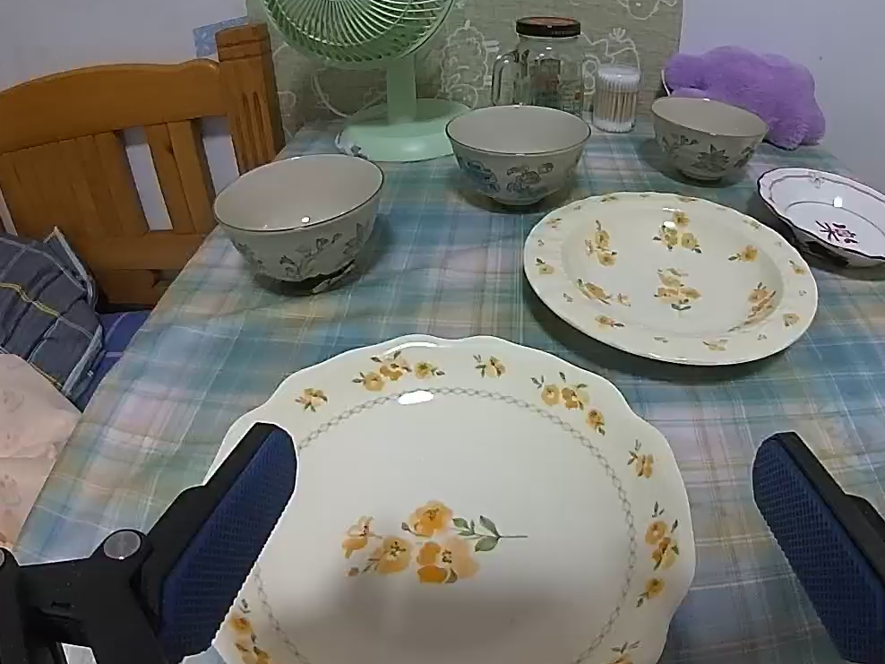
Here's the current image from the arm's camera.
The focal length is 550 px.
Prompt: teleop here, will the large bowl at [518, 156] fit between the pads at 0.08m open?
a) No b) Yes
Response: a

Prompt: What's the depth of the large bowl at [518, 156] in this frame?
a) 0.420m b) 0.781m
Response: a

Prompt: Camera distance of the round yellow-flower plate at [662, 277]?
a) 2.031m b) 0.396m c) 0.683m d) 1.178m
Response: b

